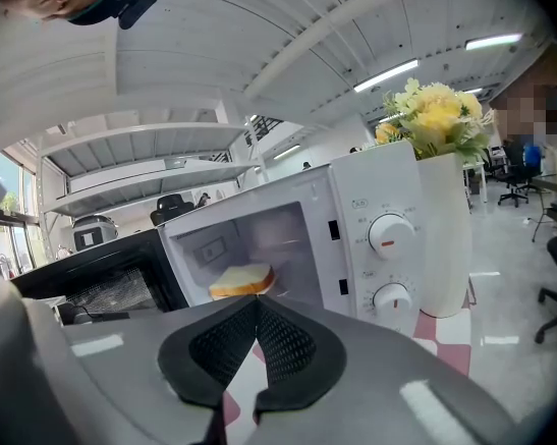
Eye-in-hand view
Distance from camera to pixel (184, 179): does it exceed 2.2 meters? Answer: No.
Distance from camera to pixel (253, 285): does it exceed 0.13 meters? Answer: Yes.
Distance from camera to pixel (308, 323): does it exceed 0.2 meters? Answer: No.
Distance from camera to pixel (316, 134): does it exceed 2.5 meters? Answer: Yes.
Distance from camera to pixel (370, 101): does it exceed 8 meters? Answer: No.
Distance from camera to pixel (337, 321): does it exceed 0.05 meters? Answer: Yes.
